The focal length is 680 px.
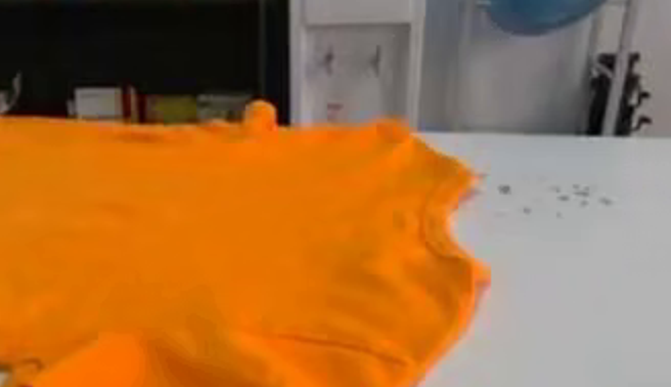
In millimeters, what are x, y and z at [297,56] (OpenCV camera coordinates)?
(-92, -305, 1571)

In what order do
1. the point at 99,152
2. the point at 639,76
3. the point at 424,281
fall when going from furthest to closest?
1. the point at 639,76
2. the point at 99,152
3. the point at 424,281

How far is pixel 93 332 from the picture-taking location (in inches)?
13.27

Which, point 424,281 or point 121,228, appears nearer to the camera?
point 424,281

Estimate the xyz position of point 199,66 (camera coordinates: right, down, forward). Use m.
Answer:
(-0.393, -0.358, 1.943)

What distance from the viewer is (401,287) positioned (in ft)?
1.267

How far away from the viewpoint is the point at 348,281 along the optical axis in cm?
39.7

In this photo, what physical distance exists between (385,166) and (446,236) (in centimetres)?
14.4

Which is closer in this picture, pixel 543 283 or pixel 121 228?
pixel 543 283

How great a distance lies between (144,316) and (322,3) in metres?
1.258

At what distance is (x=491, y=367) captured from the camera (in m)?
0.329

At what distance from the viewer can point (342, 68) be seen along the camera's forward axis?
5.223 ft

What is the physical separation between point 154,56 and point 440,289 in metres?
1.723

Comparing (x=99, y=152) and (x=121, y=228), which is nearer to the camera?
(x=121, y=228)

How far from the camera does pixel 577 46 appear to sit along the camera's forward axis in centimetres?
186.5

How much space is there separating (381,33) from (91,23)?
35.04 inches

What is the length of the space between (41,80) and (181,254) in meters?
1.800

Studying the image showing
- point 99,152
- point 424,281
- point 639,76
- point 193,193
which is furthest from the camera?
point 639,76

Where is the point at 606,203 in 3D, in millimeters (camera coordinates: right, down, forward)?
(194, 10, 527)

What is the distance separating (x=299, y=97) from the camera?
1.613m

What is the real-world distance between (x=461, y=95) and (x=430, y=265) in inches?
61.77

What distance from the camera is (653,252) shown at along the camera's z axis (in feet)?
1.478

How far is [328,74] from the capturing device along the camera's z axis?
1596 millimetres
